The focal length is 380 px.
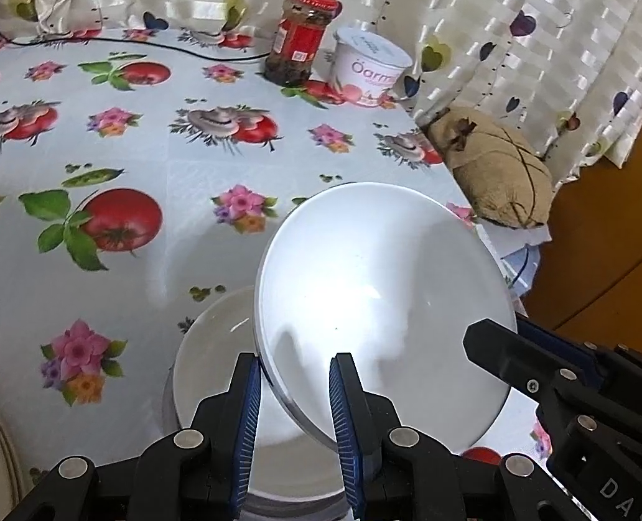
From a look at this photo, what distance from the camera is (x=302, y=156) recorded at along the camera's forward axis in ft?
1.286

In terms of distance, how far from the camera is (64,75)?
356mm

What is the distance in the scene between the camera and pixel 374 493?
0.066 meters

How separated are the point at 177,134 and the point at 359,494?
1.195 feet

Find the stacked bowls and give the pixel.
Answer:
[213, 367]

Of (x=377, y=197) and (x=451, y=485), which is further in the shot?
(x=377, y=197)

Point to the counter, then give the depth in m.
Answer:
(145, 162), 0.313 m

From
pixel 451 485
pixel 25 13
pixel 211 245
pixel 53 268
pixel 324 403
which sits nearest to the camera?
pixel 451 485

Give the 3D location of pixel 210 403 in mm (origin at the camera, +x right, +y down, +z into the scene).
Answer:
(-28, 37, 91)

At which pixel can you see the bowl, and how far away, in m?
(381,311), 0.181 m

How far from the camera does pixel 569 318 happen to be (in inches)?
35.44

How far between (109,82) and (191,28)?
0.660 feet

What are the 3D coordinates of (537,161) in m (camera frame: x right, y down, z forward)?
(0.471, -0.214, 0.716)

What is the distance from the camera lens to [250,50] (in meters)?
0.524

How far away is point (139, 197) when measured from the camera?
28.8cm

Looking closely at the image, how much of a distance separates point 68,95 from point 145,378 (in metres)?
0.341

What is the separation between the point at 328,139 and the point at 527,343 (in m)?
0.355

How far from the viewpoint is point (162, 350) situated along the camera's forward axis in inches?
8.88

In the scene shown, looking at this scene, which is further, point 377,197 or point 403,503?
point 377,197

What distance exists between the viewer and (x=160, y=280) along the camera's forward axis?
25.4 centimetres
